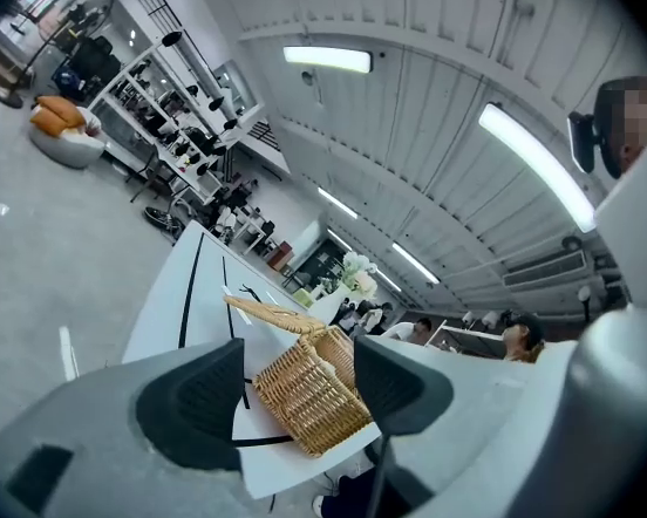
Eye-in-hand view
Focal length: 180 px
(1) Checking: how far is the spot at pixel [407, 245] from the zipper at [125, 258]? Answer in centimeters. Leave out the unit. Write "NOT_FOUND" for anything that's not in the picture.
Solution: NOT_FOUND
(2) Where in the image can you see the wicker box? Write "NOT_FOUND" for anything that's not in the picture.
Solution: [308, 401]
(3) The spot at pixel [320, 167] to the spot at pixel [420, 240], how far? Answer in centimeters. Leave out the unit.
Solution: 292
